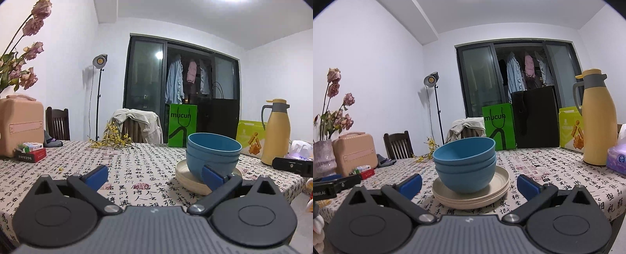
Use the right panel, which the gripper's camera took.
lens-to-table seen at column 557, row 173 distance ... 0.38 m
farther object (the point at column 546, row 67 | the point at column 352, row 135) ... the point at column 546, row 67
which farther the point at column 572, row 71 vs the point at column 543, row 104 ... the point at column 572, row 71
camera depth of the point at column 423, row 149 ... 2.02 m
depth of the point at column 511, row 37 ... 2.10 m
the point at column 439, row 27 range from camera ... 2.03 m
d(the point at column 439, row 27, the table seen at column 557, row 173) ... 2.86 m
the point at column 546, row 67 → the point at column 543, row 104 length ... 2.82 m
